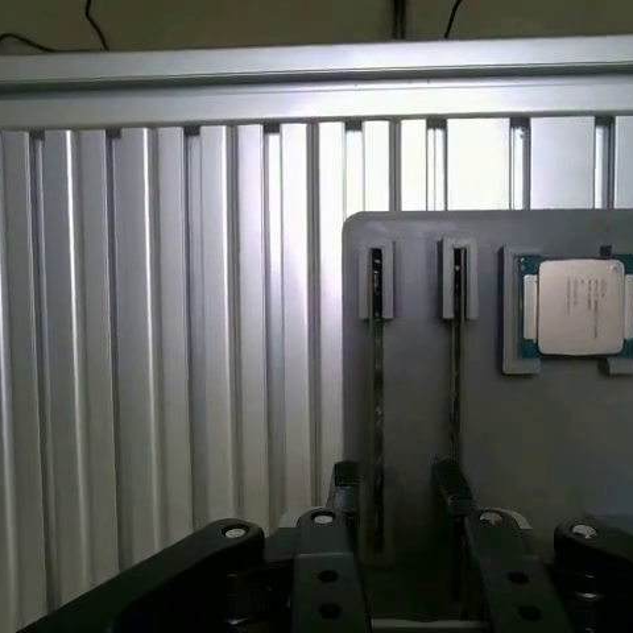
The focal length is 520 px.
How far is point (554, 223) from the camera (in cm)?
24.0
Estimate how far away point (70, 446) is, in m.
0.265
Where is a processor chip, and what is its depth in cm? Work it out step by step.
Pixel: (576, 307)
Endpoints: (580, 259), (580, 355)
Span in the image = 355 - 259 = 96 px
Real span ≈ 4.2 cm
Depth = focal length × real span / span in the image = 520 × 4.2 / 96 = 22.8 cm
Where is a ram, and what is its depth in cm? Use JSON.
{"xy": [375, 421], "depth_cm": 23.8}
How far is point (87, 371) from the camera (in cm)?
26.2
